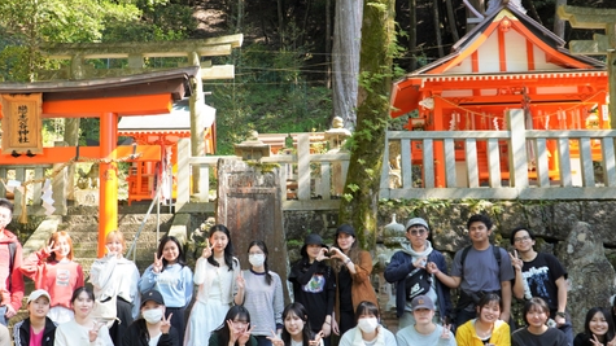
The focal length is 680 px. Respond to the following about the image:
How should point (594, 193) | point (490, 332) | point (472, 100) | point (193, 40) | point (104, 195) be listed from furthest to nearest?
point (472, 100)
point (193, 40)
point (594, 193)
point (104, 195)
point (490, 332)

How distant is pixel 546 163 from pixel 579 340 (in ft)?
11.4

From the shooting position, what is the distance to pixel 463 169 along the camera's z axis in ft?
39.4

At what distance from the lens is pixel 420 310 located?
4.95 metres

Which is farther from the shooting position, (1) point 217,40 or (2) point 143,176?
(2) point 143,176

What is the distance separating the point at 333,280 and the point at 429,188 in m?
2.90

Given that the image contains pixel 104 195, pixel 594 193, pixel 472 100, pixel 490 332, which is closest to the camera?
pixel 490 332

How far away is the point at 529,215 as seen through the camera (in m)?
8.06

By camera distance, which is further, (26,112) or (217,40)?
(217,40)

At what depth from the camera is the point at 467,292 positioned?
5586 millimetres

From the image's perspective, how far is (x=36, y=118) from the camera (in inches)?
280

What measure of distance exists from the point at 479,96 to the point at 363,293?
8192 millimetres

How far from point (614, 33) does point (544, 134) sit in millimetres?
2845

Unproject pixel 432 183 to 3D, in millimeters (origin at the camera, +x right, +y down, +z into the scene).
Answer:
(1454, 125, 8023)

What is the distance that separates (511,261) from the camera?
18.4 ft

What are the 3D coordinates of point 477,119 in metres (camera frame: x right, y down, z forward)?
(3.22, -1.00, 13.09)

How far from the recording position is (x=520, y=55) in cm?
1267

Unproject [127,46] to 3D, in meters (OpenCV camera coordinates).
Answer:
(-2.88, -2.03, 10.77)

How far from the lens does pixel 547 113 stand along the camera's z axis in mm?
13330

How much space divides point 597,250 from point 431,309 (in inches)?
114

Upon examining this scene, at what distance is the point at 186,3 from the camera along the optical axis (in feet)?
91.6

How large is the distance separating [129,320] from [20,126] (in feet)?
9.33

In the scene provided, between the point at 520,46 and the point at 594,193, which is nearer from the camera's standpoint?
the point at 594,193
